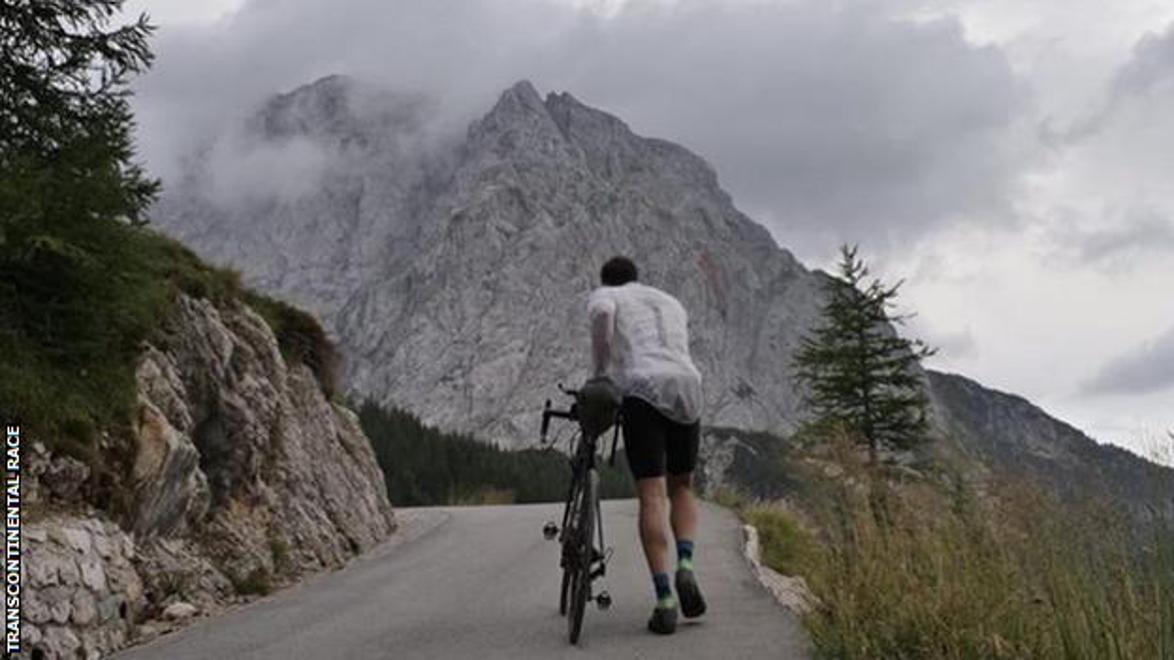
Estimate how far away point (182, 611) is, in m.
8.086
